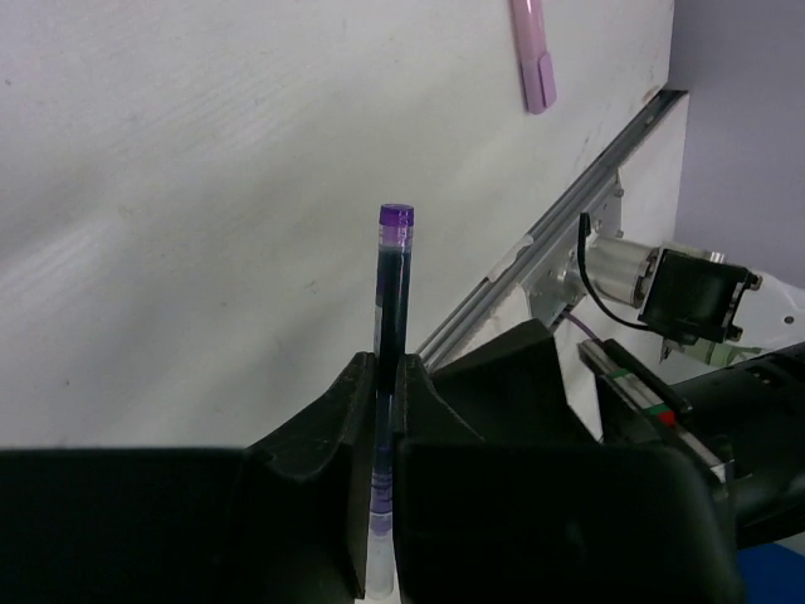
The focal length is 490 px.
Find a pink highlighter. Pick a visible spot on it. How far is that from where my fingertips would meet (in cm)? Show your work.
Where the fingertips would meet: pixel (386, 362), depth ≈ 14.9 cm
Pink highlighter: pixel (535, 57), depth ≈ 36.0 cm
Ahead = object depth - fingertip depth = 36.0 - 14.9 = 21.1 cm
Right of the fingertips ≈ 10.1 cm
Down from the fingertips ≈ -20.2 cm
Straight-line distance = √(ahead² + right² + down²) = √(21.1² + 10.1² + (-20.2)²) = 30.9 cm
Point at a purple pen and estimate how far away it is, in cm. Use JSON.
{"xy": [393, 290], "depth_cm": 14.0}
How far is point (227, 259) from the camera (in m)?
0.246
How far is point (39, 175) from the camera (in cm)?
18.0
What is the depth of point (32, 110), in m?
0.172
